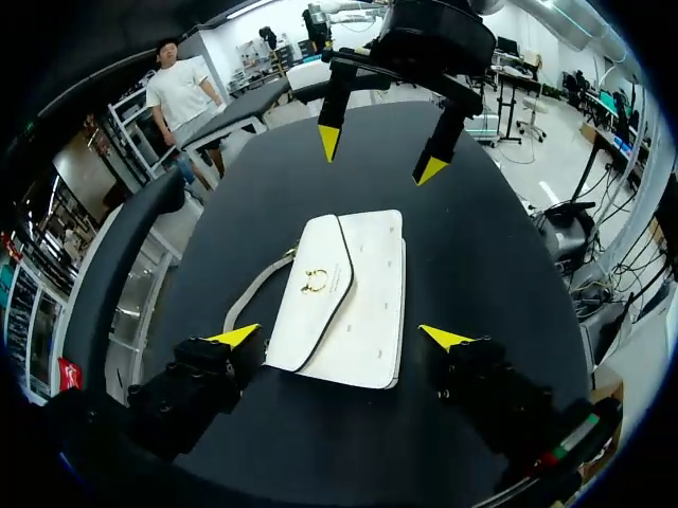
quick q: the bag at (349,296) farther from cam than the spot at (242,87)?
No
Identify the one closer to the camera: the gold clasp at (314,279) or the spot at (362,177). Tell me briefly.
The gold clasp at (314,279) sits closer.
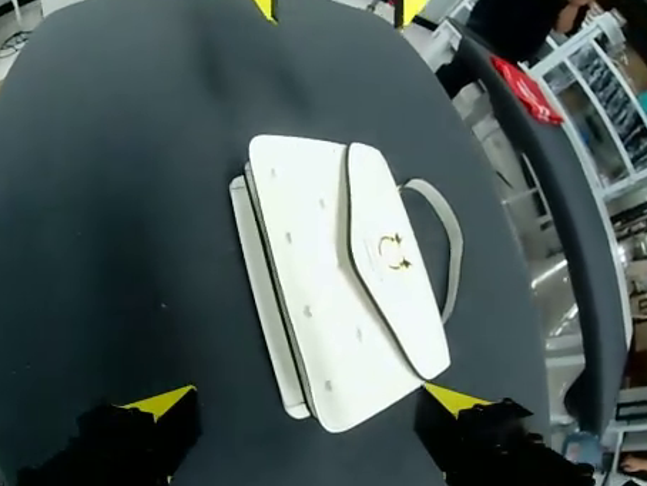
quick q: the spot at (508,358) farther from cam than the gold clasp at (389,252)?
Yes
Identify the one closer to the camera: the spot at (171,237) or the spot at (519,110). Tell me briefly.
The spot at (171,237) sits closer.
